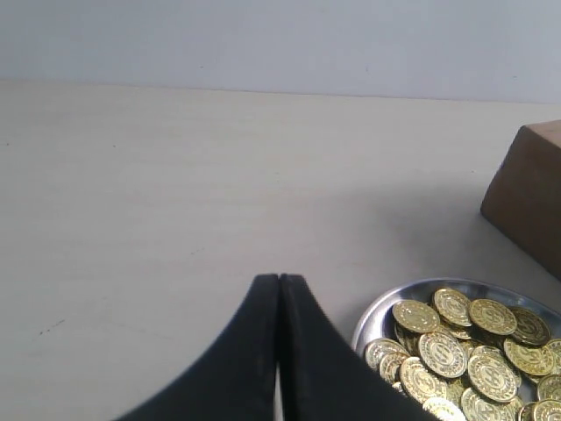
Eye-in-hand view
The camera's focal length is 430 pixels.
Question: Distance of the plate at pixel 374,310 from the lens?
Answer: In this image, the depth of the plate at pixel 374,310 is roughly 32.6 cm.

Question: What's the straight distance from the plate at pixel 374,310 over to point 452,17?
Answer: Measured point to point, the plate at pixel 374,310 and point 452,17 are 49.6 cm apart.

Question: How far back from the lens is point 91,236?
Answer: From the lens, point 91,236 is about 38.4 cm away.

